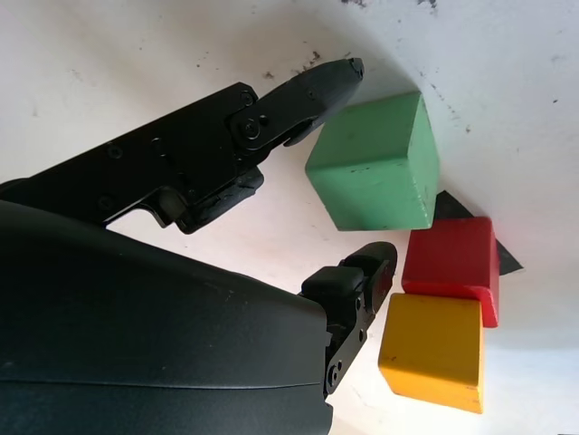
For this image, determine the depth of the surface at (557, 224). about 19.5 cm
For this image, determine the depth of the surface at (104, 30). about 20.6 cm
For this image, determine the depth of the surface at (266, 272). about 36.2 cm
